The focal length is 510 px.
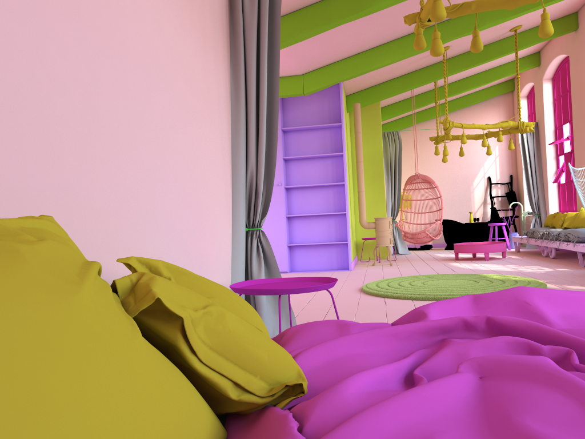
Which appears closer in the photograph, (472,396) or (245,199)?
(472,396)

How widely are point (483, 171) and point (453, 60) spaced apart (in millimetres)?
4705

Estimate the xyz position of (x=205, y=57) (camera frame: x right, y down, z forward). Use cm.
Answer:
(-53, -102, 309)

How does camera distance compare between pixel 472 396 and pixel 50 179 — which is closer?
pixel 472 396

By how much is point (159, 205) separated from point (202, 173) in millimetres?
645

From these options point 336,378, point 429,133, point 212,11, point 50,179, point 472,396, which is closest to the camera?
point 472,396

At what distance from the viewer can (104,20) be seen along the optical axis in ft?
6.29

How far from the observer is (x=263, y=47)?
353cm

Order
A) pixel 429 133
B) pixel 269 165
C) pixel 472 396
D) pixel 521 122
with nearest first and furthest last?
pixel 472 396, pixel 269 165, pixel 521 122, pixel 429 133

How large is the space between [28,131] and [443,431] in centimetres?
134

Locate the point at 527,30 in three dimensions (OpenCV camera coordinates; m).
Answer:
(4.04, -3.35, 8.70)

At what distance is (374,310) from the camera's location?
14.3 feet

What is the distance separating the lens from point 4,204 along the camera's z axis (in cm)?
136

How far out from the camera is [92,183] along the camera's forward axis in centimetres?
178

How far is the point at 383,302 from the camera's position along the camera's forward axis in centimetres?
476

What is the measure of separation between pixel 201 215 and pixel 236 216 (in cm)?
62

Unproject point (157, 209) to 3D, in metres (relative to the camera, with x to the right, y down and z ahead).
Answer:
(-0.61, -0.07, 2.30)

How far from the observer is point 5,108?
1.38 metres

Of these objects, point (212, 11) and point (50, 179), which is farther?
point (212, 11)

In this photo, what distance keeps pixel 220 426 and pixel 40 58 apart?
1198 mm

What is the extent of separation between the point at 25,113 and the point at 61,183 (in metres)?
0.24

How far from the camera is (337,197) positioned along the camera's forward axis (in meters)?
8.27

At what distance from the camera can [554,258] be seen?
8.29m
